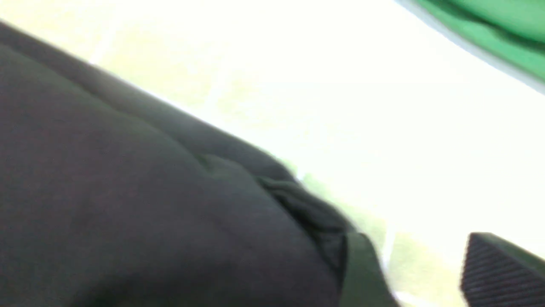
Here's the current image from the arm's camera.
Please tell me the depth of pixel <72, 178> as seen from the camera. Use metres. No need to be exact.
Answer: 0.14
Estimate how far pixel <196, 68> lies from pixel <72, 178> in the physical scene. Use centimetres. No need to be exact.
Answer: 6
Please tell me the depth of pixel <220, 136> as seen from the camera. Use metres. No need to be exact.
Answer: 0.16
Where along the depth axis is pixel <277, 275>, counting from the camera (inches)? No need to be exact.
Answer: 6
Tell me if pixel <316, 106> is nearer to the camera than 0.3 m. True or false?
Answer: true
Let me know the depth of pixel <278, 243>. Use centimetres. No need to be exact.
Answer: 15
